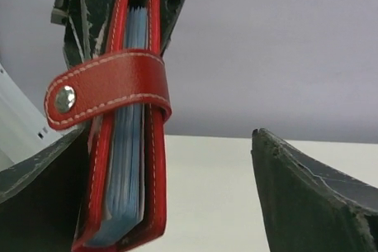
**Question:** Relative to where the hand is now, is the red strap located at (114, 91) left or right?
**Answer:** left

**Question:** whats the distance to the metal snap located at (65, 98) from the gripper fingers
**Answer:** 4.7 cm

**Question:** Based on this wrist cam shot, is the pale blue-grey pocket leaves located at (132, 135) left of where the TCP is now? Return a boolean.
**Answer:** true

